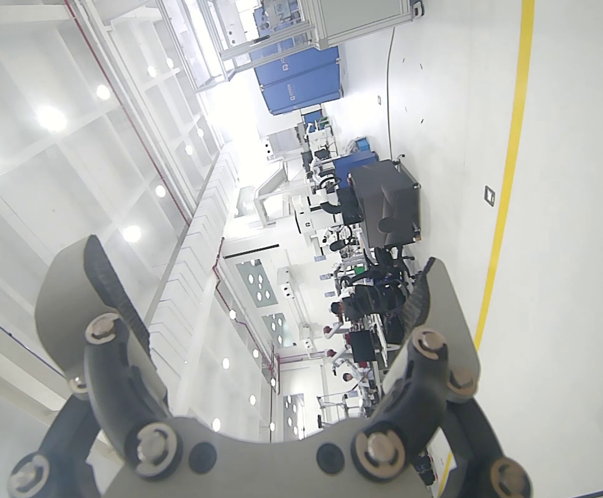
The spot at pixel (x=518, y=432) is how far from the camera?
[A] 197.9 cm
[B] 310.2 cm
[A] 197.9 cm
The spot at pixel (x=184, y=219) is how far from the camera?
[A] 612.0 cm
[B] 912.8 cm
[A] 612.0 cm
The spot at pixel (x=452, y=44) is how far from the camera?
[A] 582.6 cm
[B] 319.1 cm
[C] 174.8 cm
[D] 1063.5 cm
[C] 174.8 cm
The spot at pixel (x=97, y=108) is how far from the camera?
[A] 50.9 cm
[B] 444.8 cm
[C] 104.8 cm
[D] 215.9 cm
[B] 444.8 cm
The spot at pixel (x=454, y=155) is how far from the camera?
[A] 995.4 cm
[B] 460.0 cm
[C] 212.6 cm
[C] 212.6 cm
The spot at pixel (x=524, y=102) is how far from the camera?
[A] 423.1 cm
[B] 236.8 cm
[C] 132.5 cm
[C] 132.5 cm
